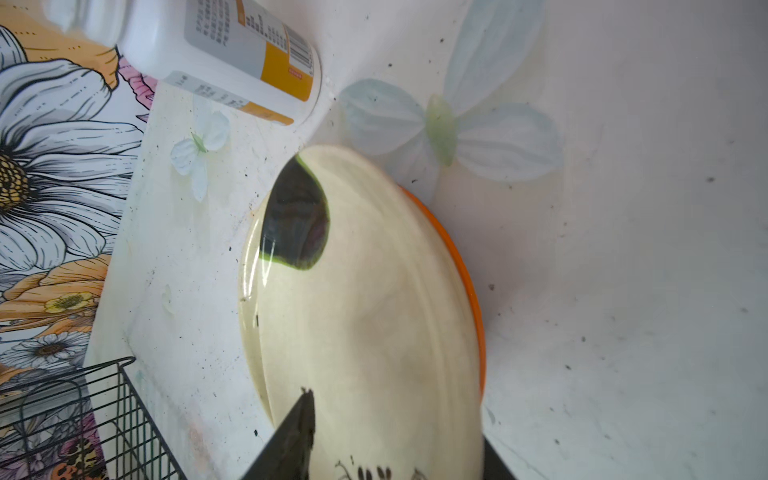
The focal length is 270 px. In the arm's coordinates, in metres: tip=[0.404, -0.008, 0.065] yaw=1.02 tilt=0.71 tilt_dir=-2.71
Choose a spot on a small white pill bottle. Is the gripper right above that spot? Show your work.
Small white pill bottle: at (214, 47)
Spot straight below the gripper: (433, 349)
Offset right in the picture ≈ -0.078 m
Offset up in the picture ≈ 0.133 m
Picture right, in the arm's axes = (cos(yaw), sin(yaw)) = (cos(1.02), sin(1.02)) = (0.523, 0.852)
Picture up, in the arm's axes = (-sin(yaw), cos(yaw)) = (-0.852, 0.523)
Move = offset right * picture right + offset up * picture up = -0.078 * (0.523, 0.852) + 0.133 * (-0.852, 0.523) = (-0.154, 0.003) m
Target = tip + move = (0.404, -0.008) + (-0.154, 0.003) = (0.250, -0.005) m
Length of the move = sqrt((-0.154)^2 + 0.003^2) = 0.154 m
Lined up (within 0.02 m)? 0.154 >= 0.02, so no
